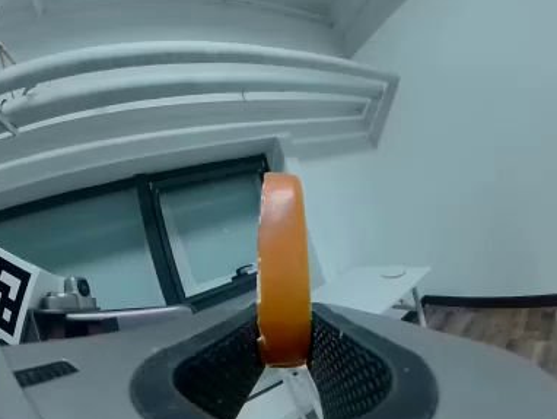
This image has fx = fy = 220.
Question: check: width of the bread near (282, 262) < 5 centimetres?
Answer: Yes

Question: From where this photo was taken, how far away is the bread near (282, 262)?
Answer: 9.6 centimetres

